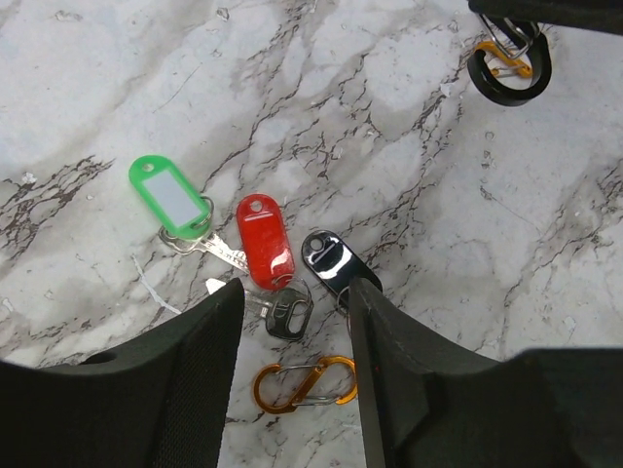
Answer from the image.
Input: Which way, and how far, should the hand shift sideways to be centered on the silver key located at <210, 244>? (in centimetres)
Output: 4.3 cm left
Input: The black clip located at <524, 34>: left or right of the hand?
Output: right
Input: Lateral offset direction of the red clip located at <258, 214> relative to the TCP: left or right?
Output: left
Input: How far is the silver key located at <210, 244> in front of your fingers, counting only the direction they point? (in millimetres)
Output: 37 mm
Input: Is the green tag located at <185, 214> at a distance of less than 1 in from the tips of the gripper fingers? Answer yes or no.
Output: no
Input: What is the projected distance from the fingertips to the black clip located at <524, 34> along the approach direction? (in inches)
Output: 0.7 in
